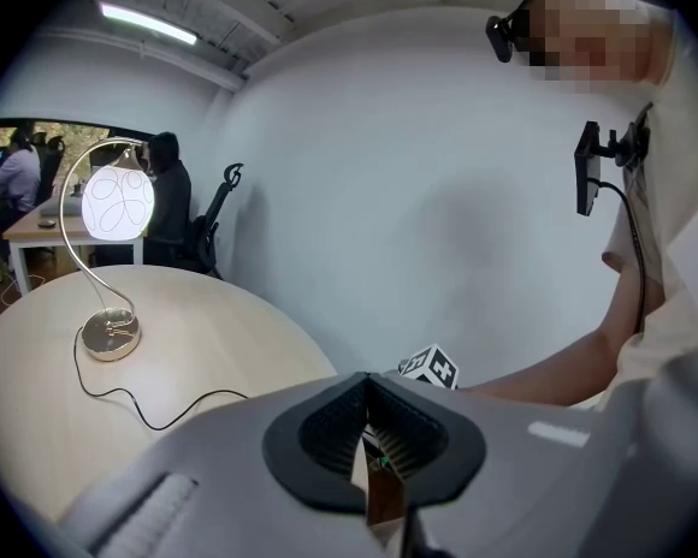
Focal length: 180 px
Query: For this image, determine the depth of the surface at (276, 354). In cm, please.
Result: Approximately 45.7 centimetres.
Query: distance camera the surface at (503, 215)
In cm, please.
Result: Close to 48.8 centimetres.
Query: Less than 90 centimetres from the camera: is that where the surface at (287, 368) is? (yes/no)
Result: Yes.
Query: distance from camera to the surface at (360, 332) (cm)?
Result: 81.0 centimetres from the camera.
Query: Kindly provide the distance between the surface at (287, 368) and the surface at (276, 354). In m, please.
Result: It comes to 0.054 metres.
